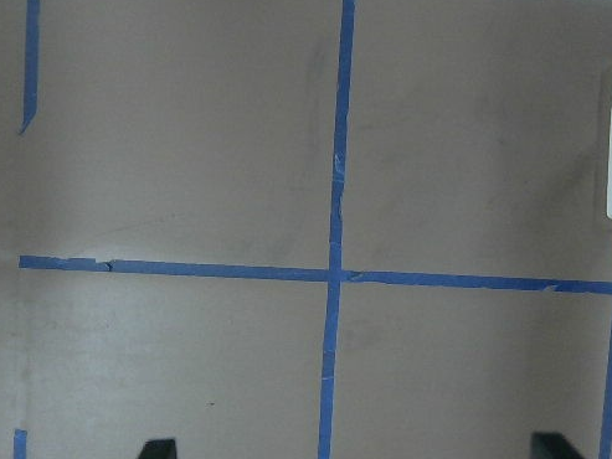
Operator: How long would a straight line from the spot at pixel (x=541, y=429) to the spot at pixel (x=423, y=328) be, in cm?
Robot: 13.4
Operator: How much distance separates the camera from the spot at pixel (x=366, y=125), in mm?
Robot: 462
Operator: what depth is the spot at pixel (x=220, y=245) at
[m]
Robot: 0.463
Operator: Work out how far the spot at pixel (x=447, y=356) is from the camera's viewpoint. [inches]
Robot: 18.7
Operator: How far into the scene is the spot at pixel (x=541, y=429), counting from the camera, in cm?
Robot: 48.1
